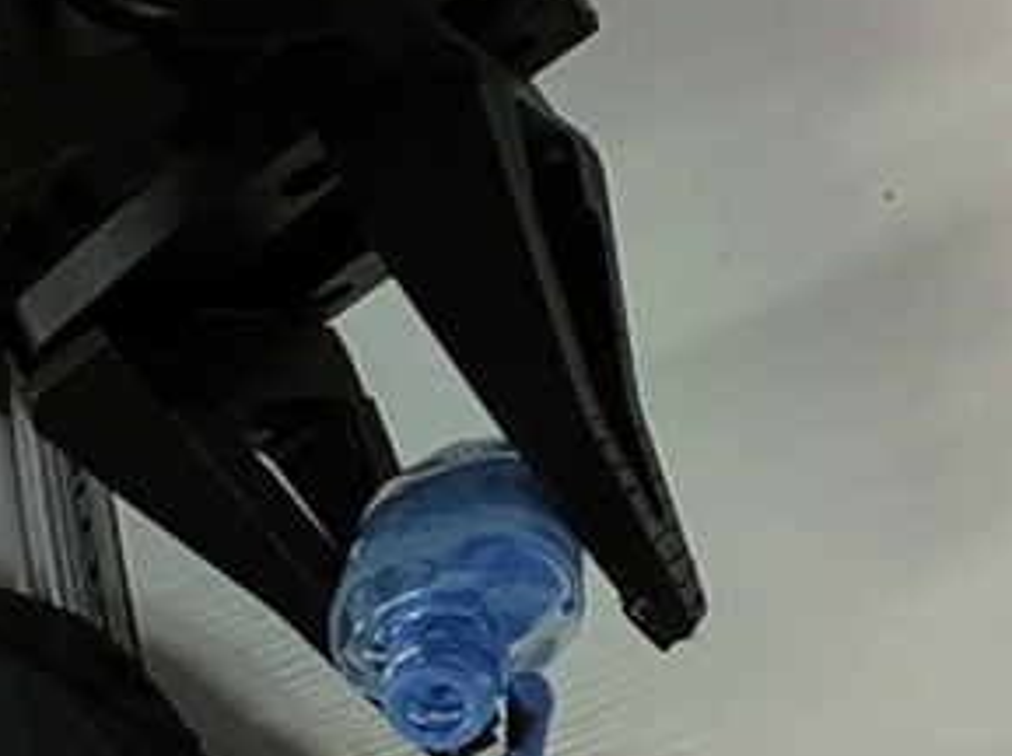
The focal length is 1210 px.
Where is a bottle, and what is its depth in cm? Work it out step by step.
Position in the image: (460, 589)
Endpoints: (359, 687), (545, 501)
Apparent size = sqrt((545 - 359)^2 + (687 - 501)^2) = 263 px
Actual size: about 3.3 cm
Distance from the camera = focal length * actual size / apparent size = 1210 * 3.3 / 263 = 15.2 cm
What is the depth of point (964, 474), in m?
0.384
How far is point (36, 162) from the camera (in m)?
0.087
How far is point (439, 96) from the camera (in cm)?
13.9
